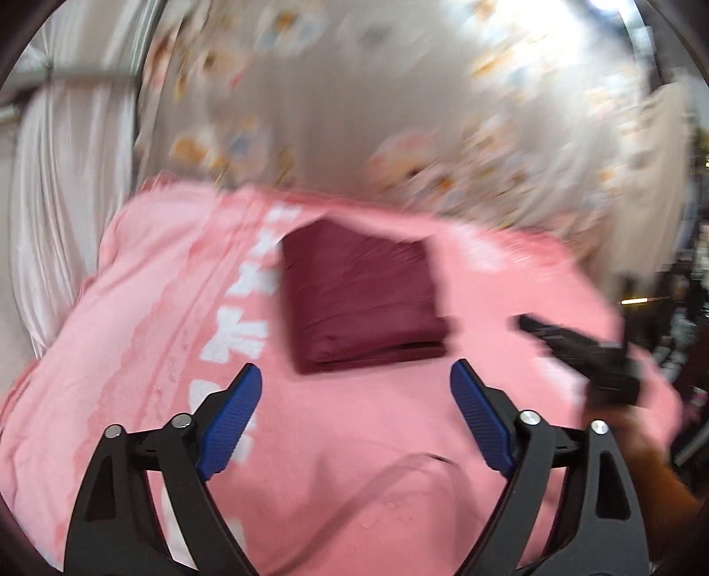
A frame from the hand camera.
What distance is point x=229, y=79 from the camera at?
A) 87.9 cm B) 47.9 cm C) 296.0 cm D) 161.3 cm
=> B
Point x=229, y=79 and point x=297, y=394: distance?
A) 71.1 cm B) 39.5 cm
=> A
Tell me the distance from the viewpoint to point x=368, y=419.
A) 158.8 cm B) 91.0 cm C) 29.8 cm D) 52.1 cm
=> C
Which has the larger distance to the camera, point x=417, y=270 or point x=368, y=161?
A) point x=368, y=161 B) point x=417, y=270
=> A
the depth at point x=320, y=499?
A) 11.0 cm B) 20.8 cm C) 3.1 cm D) 5.8 cm
=> B
Quick one: point x=393, y=186 or point x=297, y=394, which is farther out from the camera?
A) point x=297, y=394 B) point x=393, y=186
=> B
Could you tell me how far apart point x=368, y=419 and point x=393, y=186 really are?
A) 65.7 cm B) 116.7 cm
=> A
Point x=417, y=270 is how far from point x=320, y=499?
A) 35.5 cm B) 20.7 cm
=> A
